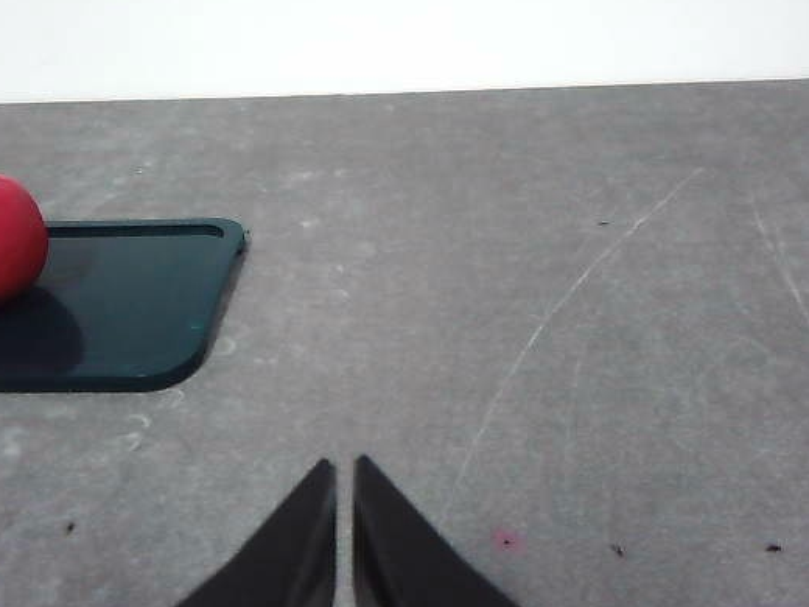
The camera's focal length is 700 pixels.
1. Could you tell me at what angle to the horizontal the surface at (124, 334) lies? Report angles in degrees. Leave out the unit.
1
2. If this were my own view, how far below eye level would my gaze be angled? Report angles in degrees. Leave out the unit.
33
